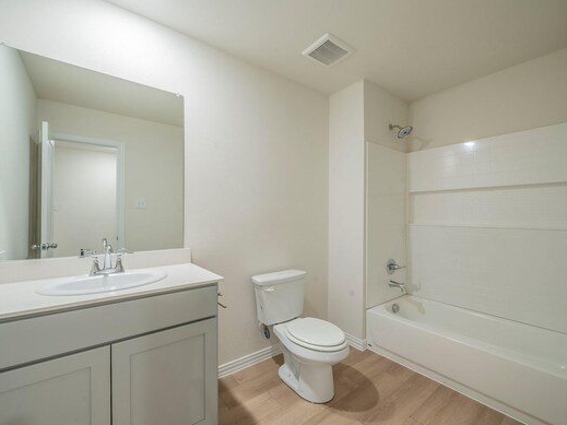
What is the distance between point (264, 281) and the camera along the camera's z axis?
1.92 meters

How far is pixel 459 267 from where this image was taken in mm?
2234

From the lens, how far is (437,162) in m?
2.41

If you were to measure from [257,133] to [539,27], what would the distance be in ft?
6.64

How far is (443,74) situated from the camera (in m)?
2.20

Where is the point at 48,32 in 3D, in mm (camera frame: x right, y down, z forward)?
(-1211, -933, 1412)

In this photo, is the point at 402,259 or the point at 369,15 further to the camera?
the point at 402,259

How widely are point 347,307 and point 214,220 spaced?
1.48 metres

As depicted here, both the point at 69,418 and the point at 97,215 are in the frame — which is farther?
the point at 97,215

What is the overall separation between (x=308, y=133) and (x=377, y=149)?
0.66 metres

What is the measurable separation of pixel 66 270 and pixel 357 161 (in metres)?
2.20

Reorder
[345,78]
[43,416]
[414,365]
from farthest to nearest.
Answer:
1. [345,78]
2. [414,365]
3. [43,416]

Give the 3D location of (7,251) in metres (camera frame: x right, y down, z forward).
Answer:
(-1.34, 0.19, 1.31)

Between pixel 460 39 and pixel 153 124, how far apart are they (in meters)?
2.17

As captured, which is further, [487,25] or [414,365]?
[414,365]

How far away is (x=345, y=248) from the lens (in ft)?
7.94

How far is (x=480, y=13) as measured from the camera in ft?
5.04

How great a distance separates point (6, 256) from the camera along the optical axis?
4.28 feet

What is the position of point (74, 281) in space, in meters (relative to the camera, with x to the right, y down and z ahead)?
(-1.04, 0.35, 1.32)

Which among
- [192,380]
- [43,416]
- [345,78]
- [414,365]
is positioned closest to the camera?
[43,416]

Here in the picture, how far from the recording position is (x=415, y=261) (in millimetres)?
2541

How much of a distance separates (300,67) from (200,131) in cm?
102

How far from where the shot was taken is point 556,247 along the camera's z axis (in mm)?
1749
